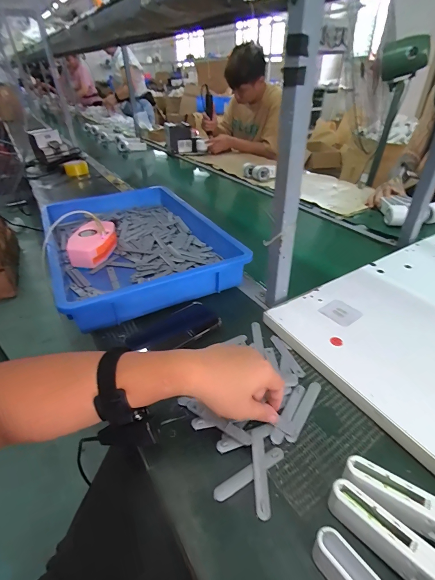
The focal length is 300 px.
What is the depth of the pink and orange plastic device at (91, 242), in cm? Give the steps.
Opposite edges: (66, 244), (116, 244)
Real size ≈ 12.6 cm
Apparent size = 116 − 66 = 50 px
Distance from the camera = focal length × real size ÷ apparent size = 300 × 12.6 ÷ 50 = 75.6 cm
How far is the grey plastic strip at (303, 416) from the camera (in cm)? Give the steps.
Opposite edges: (316, 382), (288, 442)
Real size ≈ 9.1 cm
Apparent size = √((316 − 288)² + (442 − 382)²) = 66 px
Distance from the camera = focal length × real size ÷ apparent size = 300 × 9.1 ÷ 66 = 41.4 cm
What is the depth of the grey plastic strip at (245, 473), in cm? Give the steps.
Opposite edges: (214, 498), (282, 451)
Real size ≈ 9.9 cm
Apparent size = √((282 − 214)² + (498 − 451)²) = 83 px
Distance from the camera = focal length × real size ÷ apparent size = 300 × 9.9 ÷ 83 = 35.8 cm
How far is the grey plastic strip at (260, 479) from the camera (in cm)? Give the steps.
Opposite edges: (255, 428), (264, 521)
Real size ≈ 11.1 cm
Apparent size = √((264 − 255)² + (521 − 428)²) = 93 px
Distance from the camera = focal length × real size ÷ apparent size = 300 × 11.1 ÷ 93 = 35.8 cm
